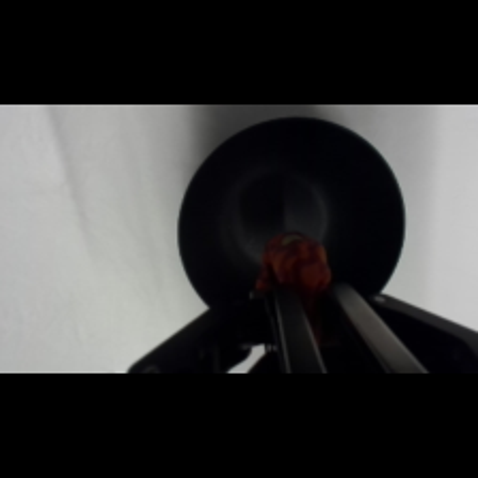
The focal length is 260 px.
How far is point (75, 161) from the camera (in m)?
0.241
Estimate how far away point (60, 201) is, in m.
0.249
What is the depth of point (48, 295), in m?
0.272
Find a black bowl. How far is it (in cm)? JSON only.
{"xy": [319, 180], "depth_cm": 24.4}
